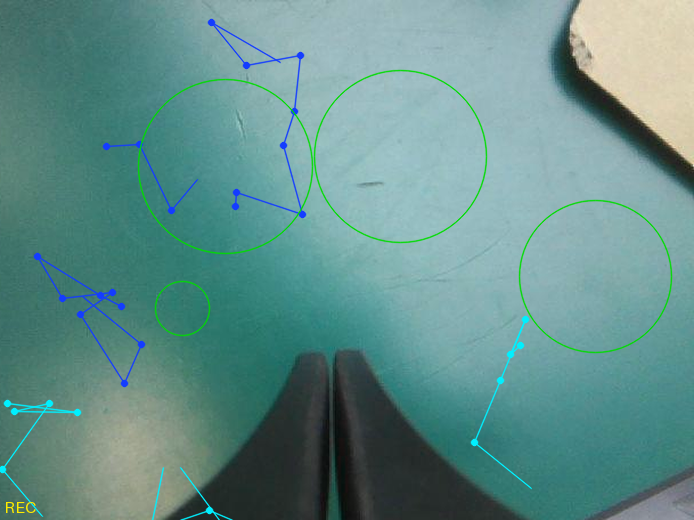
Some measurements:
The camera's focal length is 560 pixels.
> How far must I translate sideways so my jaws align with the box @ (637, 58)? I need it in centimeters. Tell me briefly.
10.5 cm to the right, approximately.
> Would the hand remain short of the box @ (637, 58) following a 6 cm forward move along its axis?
yes
